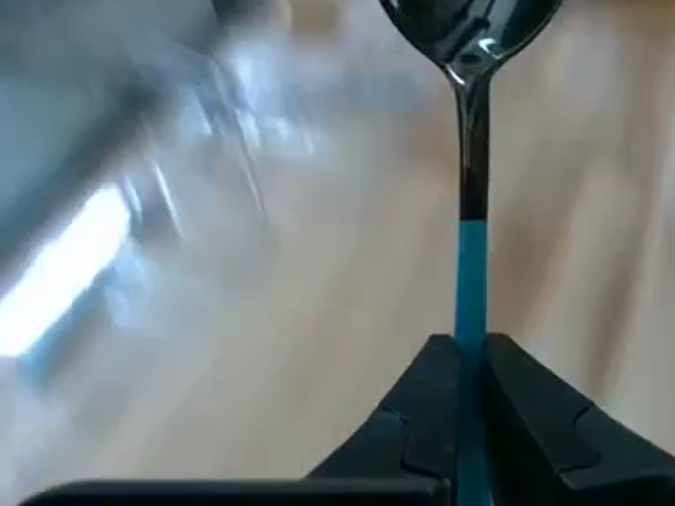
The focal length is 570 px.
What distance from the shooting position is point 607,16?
474mm

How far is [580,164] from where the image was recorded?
37.4 cm

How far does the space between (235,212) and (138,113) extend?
16.9 centimetres

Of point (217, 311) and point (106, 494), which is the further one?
point (217, 311)

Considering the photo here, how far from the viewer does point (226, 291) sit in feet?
1.226

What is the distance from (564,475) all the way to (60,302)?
0.396 m

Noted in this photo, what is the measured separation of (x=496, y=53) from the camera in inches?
4.00

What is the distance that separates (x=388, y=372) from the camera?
310 mm

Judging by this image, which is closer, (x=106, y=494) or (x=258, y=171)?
(x=106, y=494)

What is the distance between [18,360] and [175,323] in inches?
3.84

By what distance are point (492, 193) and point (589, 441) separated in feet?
1.079

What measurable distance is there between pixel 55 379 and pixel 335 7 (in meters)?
0.418

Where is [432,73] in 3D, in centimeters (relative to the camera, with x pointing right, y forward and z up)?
(8.1, 47.5, 15.1)

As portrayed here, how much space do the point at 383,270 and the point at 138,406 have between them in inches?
6.29

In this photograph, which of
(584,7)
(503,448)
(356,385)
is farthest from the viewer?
(584,7)

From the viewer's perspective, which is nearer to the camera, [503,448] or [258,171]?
[503,448]

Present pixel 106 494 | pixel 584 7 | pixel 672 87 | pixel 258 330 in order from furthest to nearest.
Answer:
pixel 584 7
pixel 672 87
pixel 258 330
pixel 106 494

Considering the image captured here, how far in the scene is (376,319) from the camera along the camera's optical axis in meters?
0.334

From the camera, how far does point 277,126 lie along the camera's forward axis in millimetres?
472

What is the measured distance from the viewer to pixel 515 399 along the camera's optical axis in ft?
0.242

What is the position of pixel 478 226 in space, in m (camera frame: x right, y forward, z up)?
(0.027, 0.106, 0.005)

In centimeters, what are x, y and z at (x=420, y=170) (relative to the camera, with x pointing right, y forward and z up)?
(6.0, 40.5, 5.9)

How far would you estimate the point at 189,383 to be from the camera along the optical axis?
33.7 cm
